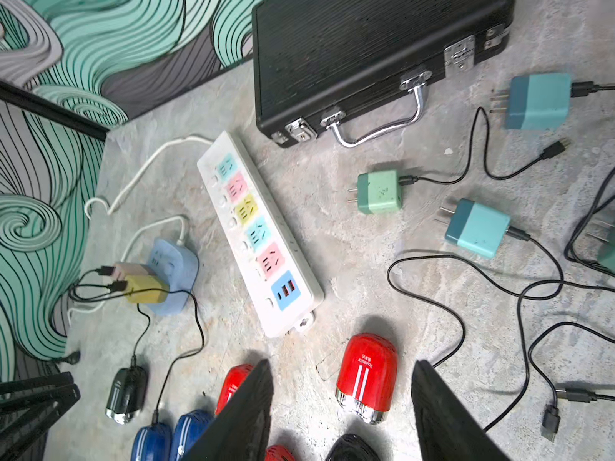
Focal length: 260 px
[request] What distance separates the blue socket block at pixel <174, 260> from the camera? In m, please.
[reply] About 0.432 m.
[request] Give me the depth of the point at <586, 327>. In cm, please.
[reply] About 18.4 cm.
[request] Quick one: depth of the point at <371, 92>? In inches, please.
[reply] About 11.5 in.
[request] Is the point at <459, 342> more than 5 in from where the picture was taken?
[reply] Yes.
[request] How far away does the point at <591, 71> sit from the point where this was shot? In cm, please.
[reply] About 21.6 cm.
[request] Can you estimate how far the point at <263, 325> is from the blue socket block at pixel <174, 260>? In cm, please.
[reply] About 20.1 cm.
